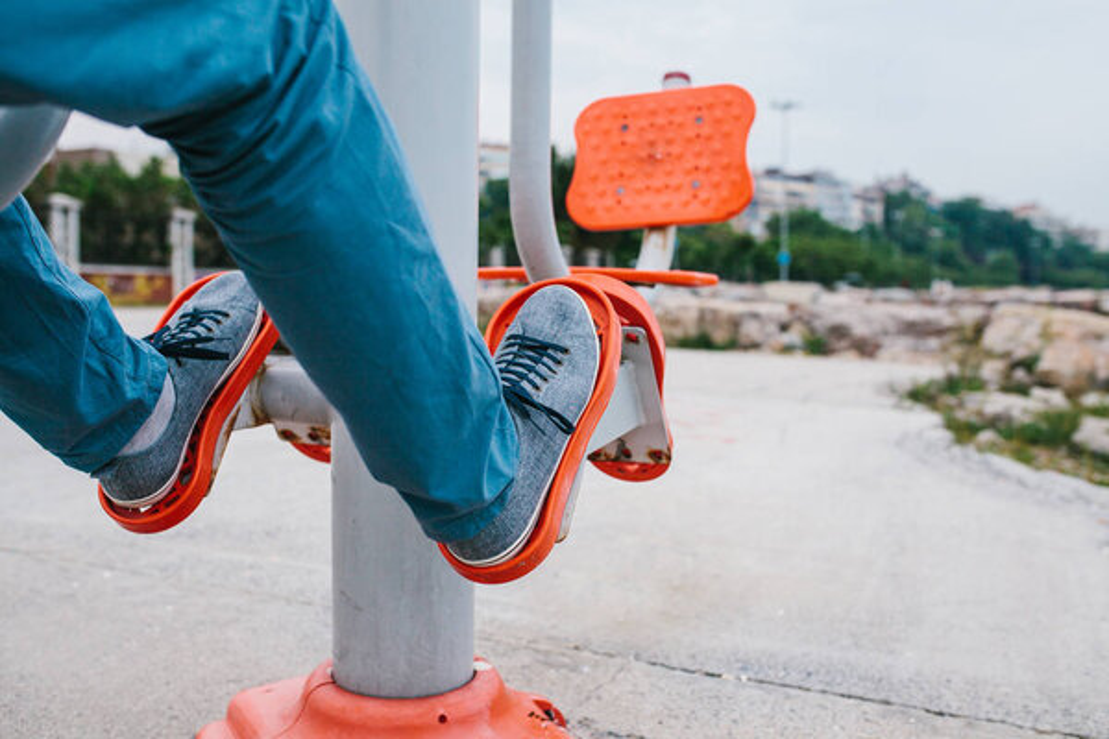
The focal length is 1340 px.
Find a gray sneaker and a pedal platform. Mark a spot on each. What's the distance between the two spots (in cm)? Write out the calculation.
Gray sneaker: pixel (536, 411), depth ≈ 137.3 cm
Pedal platform: pixel (577, 436), depth ≈ 140.3 cm
Offset across the image ≈ 5.1 cm
Depth offset = 140.3 - 137.3 = 3.0 cm
Distance = √(offset across the image² + depth offset²) = √(5.1² + 3.0²) = 5.9 cm
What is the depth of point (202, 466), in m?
1.480
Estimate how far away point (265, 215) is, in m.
1.042
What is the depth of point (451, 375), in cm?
115.6
